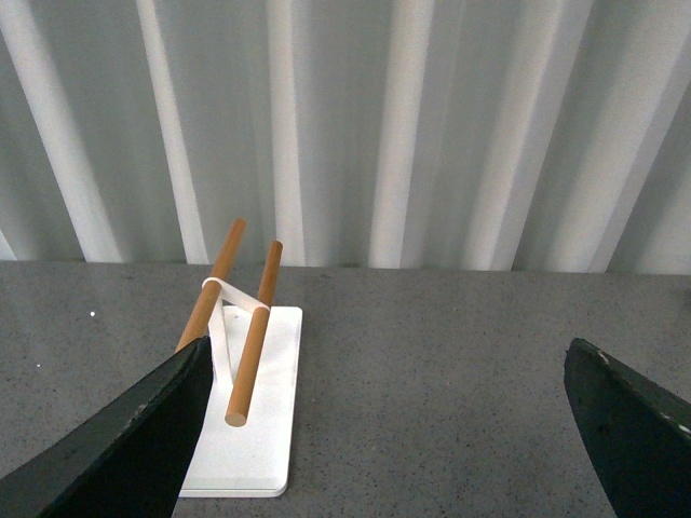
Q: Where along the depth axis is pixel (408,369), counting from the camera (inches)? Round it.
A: roughly 20 in
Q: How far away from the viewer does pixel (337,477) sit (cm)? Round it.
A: roughly 38 cm
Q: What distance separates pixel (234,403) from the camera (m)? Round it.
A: roughly 0.30 m
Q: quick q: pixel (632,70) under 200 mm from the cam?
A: nope
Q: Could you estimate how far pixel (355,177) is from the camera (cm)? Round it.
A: roughly 64 cm
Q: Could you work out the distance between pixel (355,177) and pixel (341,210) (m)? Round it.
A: roughly 0.06 m
